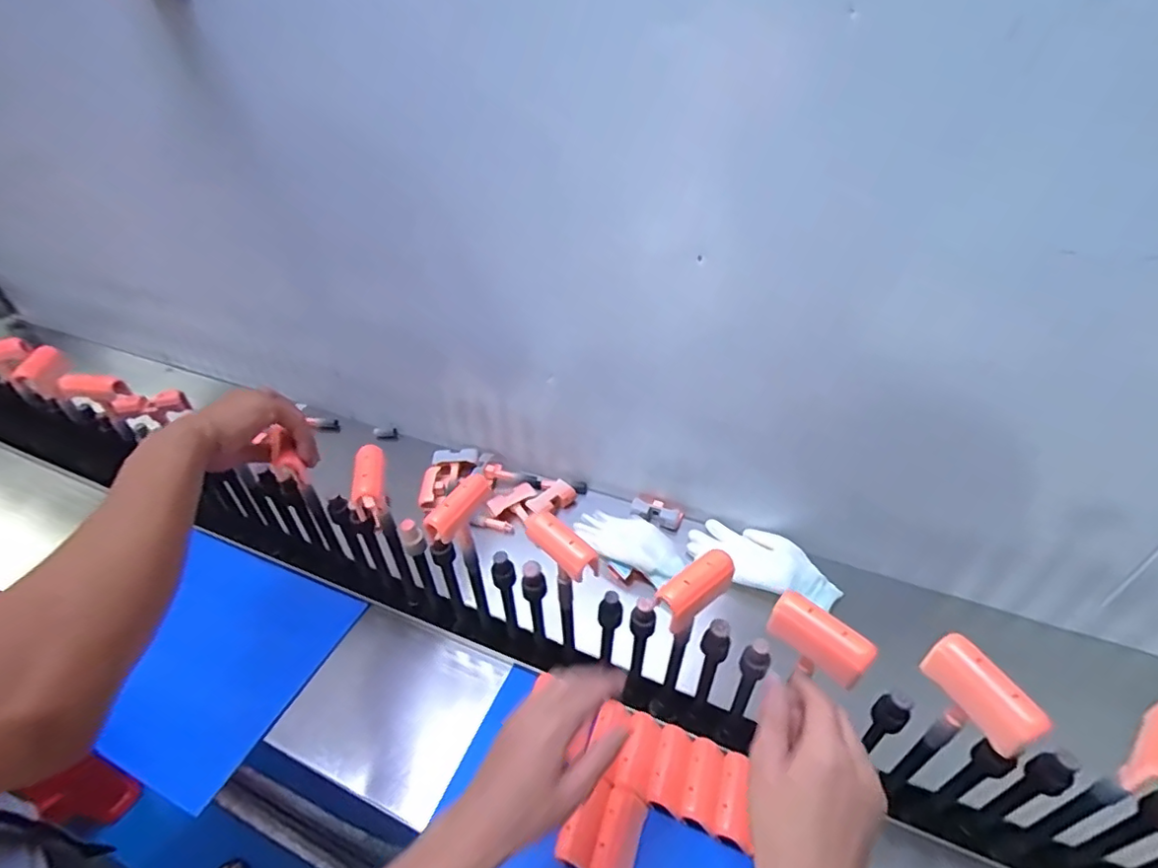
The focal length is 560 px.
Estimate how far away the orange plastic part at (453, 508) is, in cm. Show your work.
Edge pixels: (429, 538), (489, 479)
Physical size ≈ 8.3 cm
Apparent size = √((489 − 429)² + (538 − 479)²) = 84 px
Distance = focal length × physical size ÷ apparent size = 560 × 8.3 ÷ 84 = 55.3 cm
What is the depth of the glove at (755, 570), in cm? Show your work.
Edge pixels: (686, 545), (841, 591)
Physical size ≈ 22.5 cm
Apparent size = √((841 − 686)² + (591 − 545)²) = 162 px
Distance = focal length × physical size ÷ apparent size = 560 × 22.5 ÷ 162 = 77.8 cm
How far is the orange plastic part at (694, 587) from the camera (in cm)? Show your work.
Edge pixels: (669, 610), (731, 558)
Physical size ≈ 7.0 cm
Apparent size = √((731 − 669)² + (610 − 558)²) = 81 px
Distance = focal length × physical size ÷ apparent size = 560 × 7.0 ÷ 81 = 48.4 cm
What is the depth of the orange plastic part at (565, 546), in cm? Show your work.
Edge pixels: (529, 514), (595, 574)
Physical size ≈ 8.2 cm
Apparent size = √((595 − 529)² + (574 − 514)²) = 89 px
Distance = focal length × physical size ÷ apparent size = 560 × 8.2 ÷ 89 = 51.6 cm
